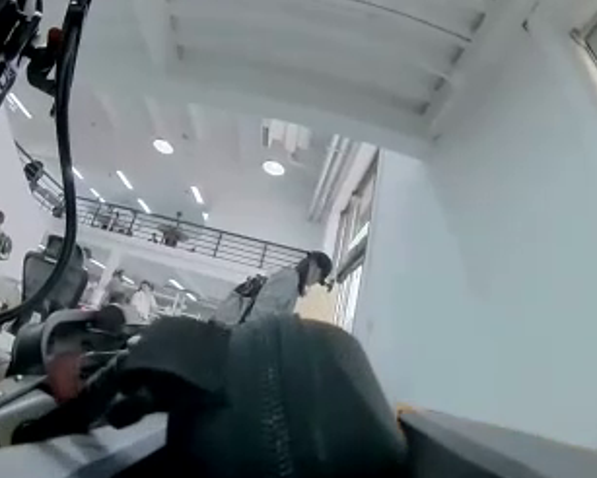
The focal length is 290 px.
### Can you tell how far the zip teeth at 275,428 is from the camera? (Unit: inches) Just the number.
2.8

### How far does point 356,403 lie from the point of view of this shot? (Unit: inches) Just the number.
3.1

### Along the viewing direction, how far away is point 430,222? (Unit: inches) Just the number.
54.7

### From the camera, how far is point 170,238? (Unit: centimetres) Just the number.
305.1

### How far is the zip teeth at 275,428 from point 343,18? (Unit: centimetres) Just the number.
193.2

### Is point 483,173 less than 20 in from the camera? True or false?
False.

